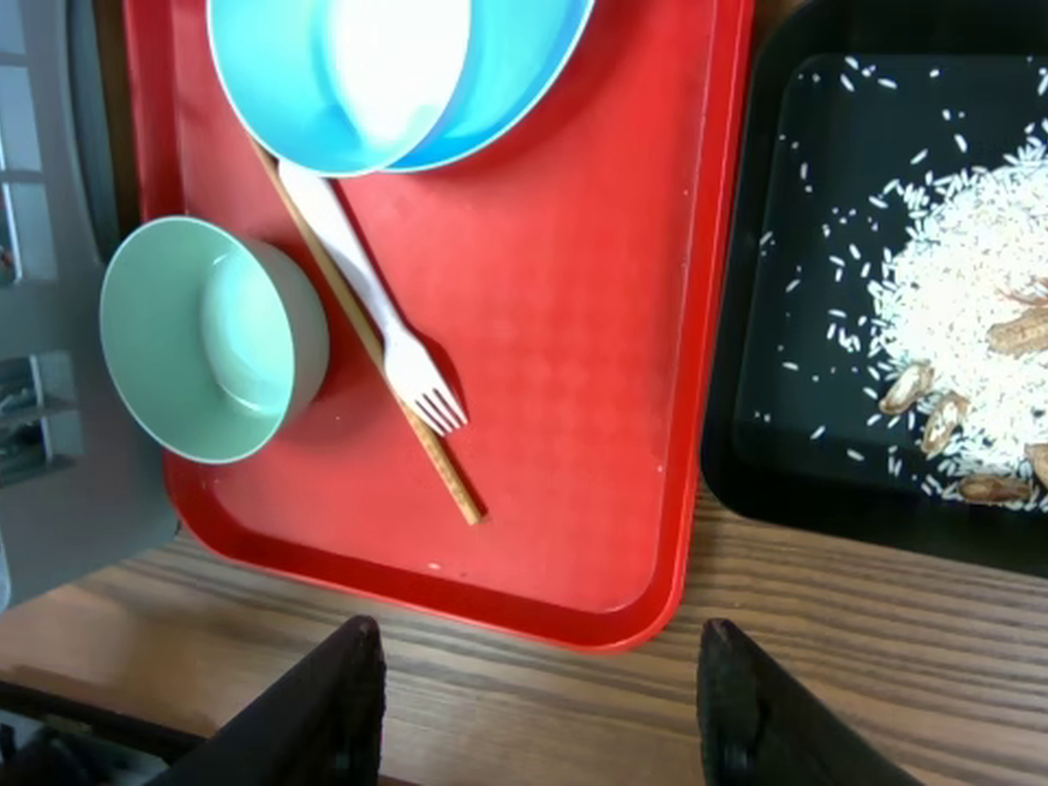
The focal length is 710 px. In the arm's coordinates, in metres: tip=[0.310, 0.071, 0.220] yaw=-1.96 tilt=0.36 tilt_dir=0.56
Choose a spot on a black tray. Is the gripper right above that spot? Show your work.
Black tray: at (787, 479)
Spot straight below the gripper: (697, 366)
Gap right in the picture ≈ 0.040 m
Gap up in the picture ≈ -0.047 m
Picture right, in the arm's axes = (cos(yaw), sin(yaw)) = (cos(-1.96), sin(-1.96)) = (-0.379, -0.925)
Picture up, in the arm's axes = (-sin(yaw), cos(yaw)) = (0.925, -0.379)
Move = gap right × picture right + gap up × picture up = 0.040 × (-0.379, -0.925) + (-0.047) × (0.925, -0.379) = (-0.059, -0.019) m
Goal = tip + move = (0.310, 0.071) + (-0.059, -0.019) = (0.251, 0.052) m
Length of the move = √((-0.059)² + (-0.019)²) = 0.062 m
Lined up (within 0.02 m)? 0.062 ≥ 0.02, so no
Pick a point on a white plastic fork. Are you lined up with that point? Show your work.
White plastic fork: at (411, 372)
Spot straight below the gripper: (697, 366)
Gap right in the picture ≈ -0.135 m
Gap up in the picture ≈ -0.011 m
Picture right, in the arm's axes = (cos(yaw), sin(yaw)) = (cos(-1.96), sin(-1.96)) = (-0.379, -0.925)
Picture up, in the arm's axes = (-sin(yaw), cos(yaw)) = (0.925, -0.379)
Move = gap right × picture right + gap up × picture up = -0.135 × (-0.379, -0.925) + (-0.011) × (0.925, -0.379) = (0.041, 0.129) m
Goal = tip + move = (0.310, 0.071) + (0.041, 0.129) = (0.351, 0.200) m
Length of the move = √(0.041² + 0.129²) = 0.135 m
Lined up (within 0.02 m)? 0.135 ≥ 0.02, so no
